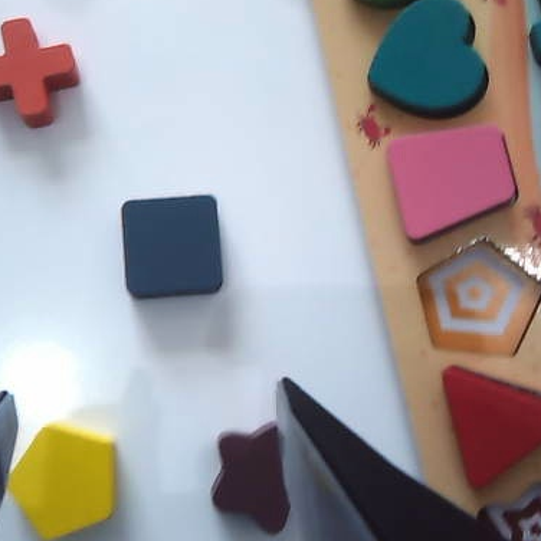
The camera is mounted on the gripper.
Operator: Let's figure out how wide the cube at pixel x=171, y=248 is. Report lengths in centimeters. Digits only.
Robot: 3.5
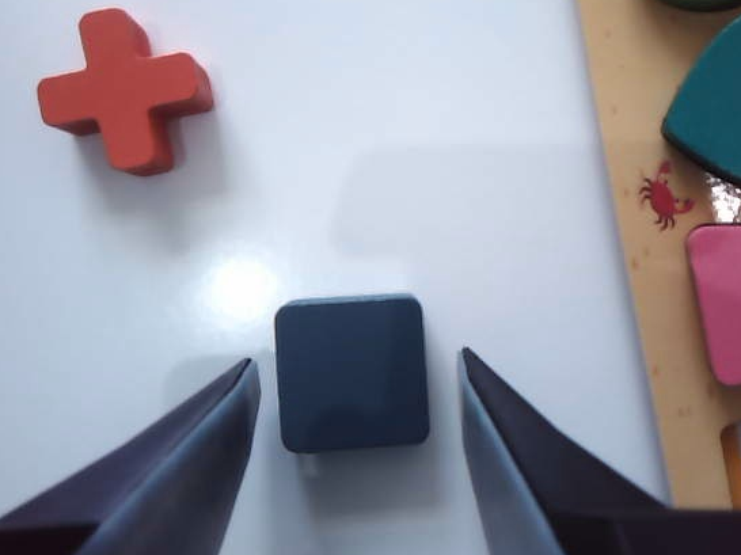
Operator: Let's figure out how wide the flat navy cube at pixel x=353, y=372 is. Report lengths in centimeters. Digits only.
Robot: 3.5
